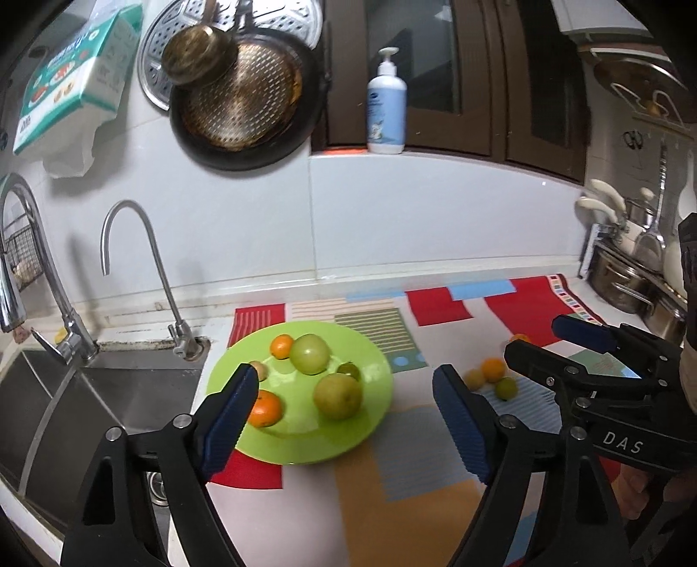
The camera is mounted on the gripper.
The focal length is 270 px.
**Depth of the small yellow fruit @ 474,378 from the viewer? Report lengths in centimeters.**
About 28.4 cm from the camera.

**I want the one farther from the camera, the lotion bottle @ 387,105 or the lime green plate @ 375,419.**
It would be the lotion bottle.

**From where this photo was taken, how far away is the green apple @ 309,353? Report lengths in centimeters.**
Its depth is about 30.3 cm.

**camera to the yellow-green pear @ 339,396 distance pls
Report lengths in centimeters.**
24.6 cm.

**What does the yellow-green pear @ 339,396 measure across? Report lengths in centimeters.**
I'd put it at 5.0 cm.

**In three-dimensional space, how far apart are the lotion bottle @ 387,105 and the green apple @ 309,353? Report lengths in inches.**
I get 14.6 in.

